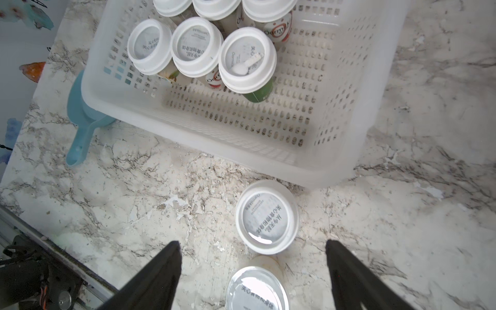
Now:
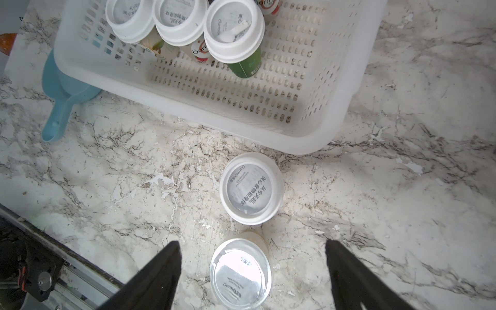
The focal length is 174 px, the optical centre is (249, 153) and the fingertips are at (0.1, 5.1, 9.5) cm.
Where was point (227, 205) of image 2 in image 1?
[242, 234]
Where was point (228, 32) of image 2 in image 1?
[241, 64]
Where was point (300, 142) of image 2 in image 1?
[314, 174]
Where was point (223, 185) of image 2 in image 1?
[239, 213]
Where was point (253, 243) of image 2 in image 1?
[269, 272]
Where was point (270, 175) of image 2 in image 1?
[285, 204]
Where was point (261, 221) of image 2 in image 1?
[276, 251]
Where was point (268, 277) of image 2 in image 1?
[284, 305]
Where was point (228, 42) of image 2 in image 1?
[242, 75]
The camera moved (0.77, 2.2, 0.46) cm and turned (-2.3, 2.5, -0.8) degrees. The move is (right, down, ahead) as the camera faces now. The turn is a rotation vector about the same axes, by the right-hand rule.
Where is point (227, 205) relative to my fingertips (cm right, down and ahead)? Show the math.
Match in image 1: (242, 234)
Lens distortion: small, but non-square pixels can throw off triangulation
Estimated depth ≈ 18.3 cm
Right of the camera ≈ -2.3 cm
Down from the camera ≈ 5.1 cm
Offset = (right, down, depth) − fingertips = (-2.3, 5.1, 18.3) − (0.1, 5.1, 9.5) = (-2.4, 0.0, 8.8) cm
If I closed now, would that point be between the fingertips? no
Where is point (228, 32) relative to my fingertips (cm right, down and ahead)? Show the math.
Match in image 1: (241, 64)
Lens distortion: small, but non-square pixels can throw off triangulation
Estimated depth ≈ 19.1 cm
Right of the camera ≈ -2.3 cm
Down from the camera ≈ -12.4 cm
Offset = (right, down, depth) − fingertips = (-2.3, -12.4, 19.1) − (0.1, 5.1, 9.5) = (-2.4, -17.5, 9.6) cm
If I closed now, would that point be between the fingertips? no
